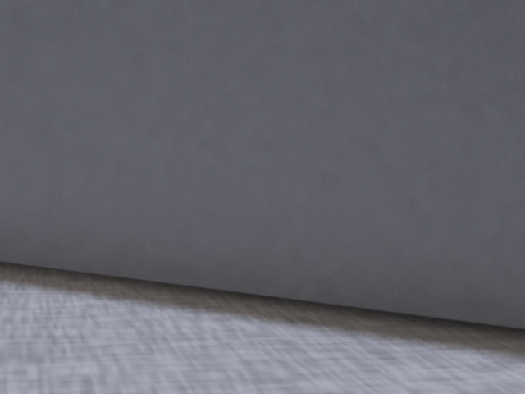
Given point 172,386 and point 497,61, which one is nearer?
point 172,386

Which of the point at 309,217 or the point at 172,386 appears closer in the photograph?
the point at 172,386

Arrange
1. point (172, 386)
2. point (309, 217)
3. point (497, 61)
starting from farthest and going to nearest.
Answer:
point (309, 217)
point (497, 61)
point (172, 386)

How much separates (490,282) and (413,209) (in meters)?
0.03

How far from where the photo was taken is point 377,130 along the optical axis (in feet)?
0.94

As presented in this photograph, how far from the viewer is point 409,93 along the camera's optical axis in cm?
28.2

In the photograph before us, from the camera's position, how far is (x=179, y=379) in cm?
21.9

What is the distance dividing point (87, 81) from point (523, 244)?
0.498 feet

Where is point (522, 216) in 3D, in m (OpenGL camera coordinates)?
(0.064, -0.005, -0.266)

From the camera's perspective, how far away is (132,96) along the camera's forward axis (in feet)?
1.10

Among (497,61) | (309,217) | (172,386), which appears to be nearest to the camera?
(172,386)

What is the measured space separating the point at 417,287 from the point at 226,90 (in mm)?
81

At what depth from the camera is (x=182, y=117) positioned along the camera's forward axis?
0.33 meters

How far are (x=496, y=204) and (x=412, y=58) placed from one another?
4.4 centimetres

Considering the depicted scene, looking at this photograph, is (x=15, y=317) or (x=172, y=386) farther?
(x=15, y=317)

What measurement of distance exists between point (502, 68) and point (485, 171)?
0.084 feet

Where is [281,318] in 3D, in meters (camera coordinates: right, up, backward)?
(0.005, -0.032, -0.287)

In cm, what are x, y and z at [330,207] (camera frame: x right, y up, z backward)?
(1.9, -0.3, -29.7)

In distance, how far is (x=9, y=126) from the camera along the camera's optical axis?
368 millimetres

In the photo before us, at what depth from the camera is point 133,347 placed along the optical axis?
0.816 feet

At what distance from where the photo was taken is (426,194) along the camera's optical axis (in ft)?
0.92

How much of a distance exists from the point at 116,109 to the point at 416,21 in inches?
4.16

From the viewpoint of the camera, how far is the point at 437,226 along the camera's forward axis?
0.28 metres
